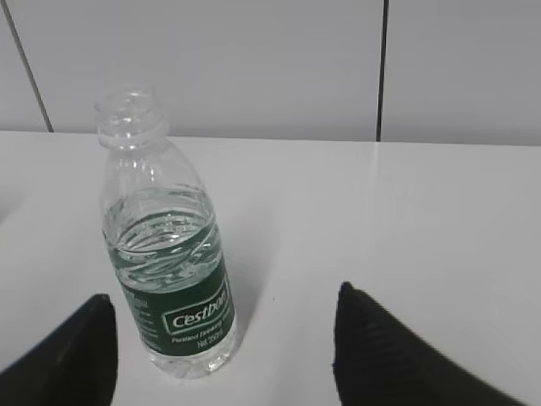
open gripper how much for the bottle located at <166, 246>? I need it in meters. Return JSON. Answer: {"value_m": 0.059}
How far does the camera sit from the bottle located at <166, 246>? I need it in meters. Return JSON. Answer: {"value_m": 0.238}
